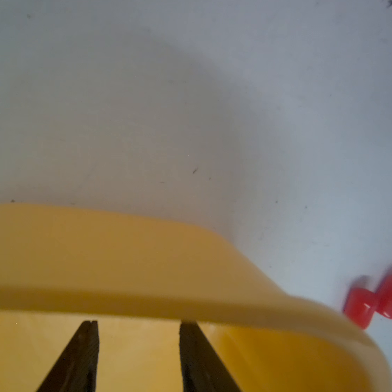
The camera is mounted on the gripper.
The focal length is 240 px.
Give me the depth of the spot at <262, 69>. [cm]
10.4 cm.
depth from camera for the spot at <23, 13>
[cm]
6.9 cm.
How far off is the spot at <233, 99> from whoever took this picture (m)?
0.103 m.
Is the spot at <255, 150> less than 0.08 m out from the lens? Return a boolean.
False
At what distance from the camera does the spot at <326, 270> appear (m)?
0.152 m.
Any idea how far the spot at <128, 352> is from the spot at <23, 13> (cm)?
15.2 cm.
